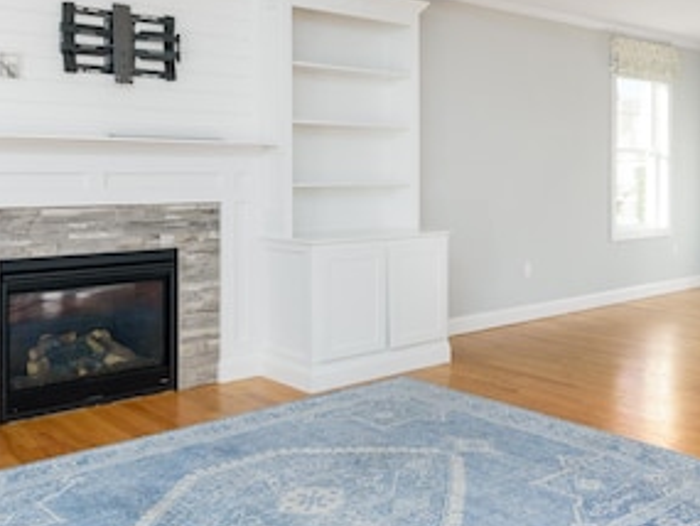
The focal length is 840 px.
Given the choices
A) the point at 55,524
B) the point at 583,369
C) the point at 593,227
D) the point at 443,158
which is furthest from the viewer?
the point at 593,227

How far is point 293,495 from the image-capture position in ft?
11.2

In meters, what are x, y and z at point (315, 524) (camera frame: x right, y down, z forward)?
(-0.11, 0.91, 3.12)

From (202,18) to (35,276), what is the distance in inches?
67.5

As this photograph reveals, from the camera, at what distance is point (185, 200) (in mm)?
5060

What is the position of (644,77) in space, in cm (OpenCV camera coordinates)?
(285, -178, 772)

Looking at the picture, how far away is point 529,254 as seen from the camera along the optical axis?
6949 millimetres

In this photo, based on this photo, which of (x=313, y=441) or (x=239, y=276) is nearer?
(x=313, y=441)

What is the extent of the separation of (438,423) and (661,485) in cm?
121

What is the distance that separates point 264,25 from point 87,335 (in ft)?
6.77

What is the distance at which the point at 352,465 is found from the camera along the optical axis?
369 cm

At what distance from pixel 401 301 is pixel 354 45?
1.79 metres

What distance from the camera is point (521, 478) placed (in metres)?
3.48

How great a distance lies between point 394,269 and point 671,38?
14.9 feet

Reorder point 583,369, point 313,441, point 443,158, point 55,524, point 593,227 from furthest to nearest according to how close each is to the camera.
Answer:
point 593,227 → point 443,158 → point 583,369 → point 313,441 → point 55,524

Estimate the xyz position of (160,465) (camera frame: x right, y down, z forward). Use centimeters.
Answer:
(-78, 84, 380)

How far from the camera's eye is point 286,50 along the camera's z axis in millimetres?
5058

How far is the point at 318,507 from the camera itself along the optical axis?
3266 millimetres

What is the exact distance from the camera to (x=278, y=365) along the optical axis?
5272 mm

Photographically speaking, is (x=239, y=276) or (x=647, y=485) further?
(x=239, y=276)

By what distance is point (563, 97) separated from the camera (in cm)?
705

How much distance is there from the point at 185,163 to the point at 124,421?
1474mm

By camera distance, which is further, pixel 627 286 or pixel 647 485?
pixel 627 286
